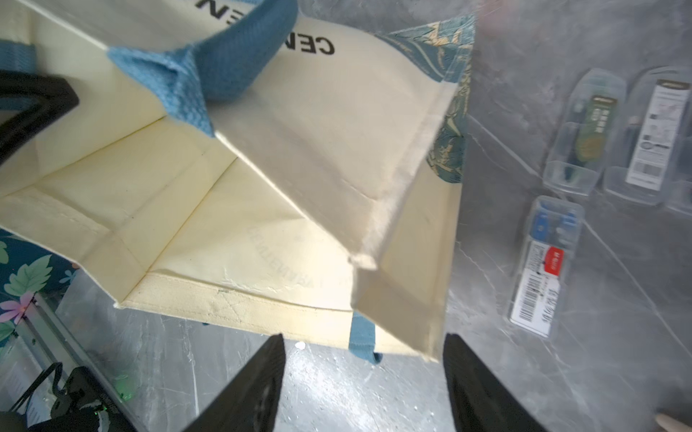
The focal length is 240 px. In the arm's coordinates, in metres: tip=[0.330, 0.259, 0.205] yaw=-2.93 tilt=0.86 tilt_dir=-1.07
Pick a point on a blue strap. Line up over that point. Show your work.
Blue strap: pixel (210, 69)
Spot straight below the gripper: (408, 321)
Error right in the image ≈ -0.036 m
Error up in the image ≈ 0.088 m
Image right, in the arm's axes = (cos(yaw), sin(yaw)) = (cos(-2.93), sin(-2.93)) = (-0.978, -0.210)
Image up, in the arm's axes = (-sin(yaw), cos(yaw)) = (0.210, -0.978)
Move = error right × image right + error up × image up = -0.036 × (-0.978, -0.210) + 0.088 × (0.210, -0.978) = (0.054, -0.079) m
Goal = tip + move = (0.330, 0.259) + (0.054, -0.079) = (0.384, 0.180) m
Length of the move = √(0.054² + (-0.079)²) = 0.096 m
Lined up already (within 0.02 m)? 0.096 ≥ 0.02, so no
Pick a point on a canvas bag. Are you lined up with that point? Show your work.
Canvas bag: pixel (155, 186)
Spot straight below the gripper: (408, 321)
Error right in the image ≈ -0.211 m
Error up in the image ≈ 0.111 m
Image right, in the arm's axes = (cos(yaw), sin(yaw)) = (cos(-2.93), sin(-2.93)) = (-0.978, -0.210)
Image up, in the arm's axes = (-sin(yaw), cos(yaw)) = (0.210, -0.978)
Move = error right × image right + error up × image up = -0.211 × (-0.978, -0.210) + 0.111 × (0.210, -0.978) = (0.230, -0.064) m
Goal = tip + move = (0.330, 0.259) + (0.230, -0.064) = (0.560, 0.195) m
Length of the move = √(0.230² + (-0.064)²) = 0.239 m
Lined up (within 0.02 m)? 0.239 ≥ 0.02, so no
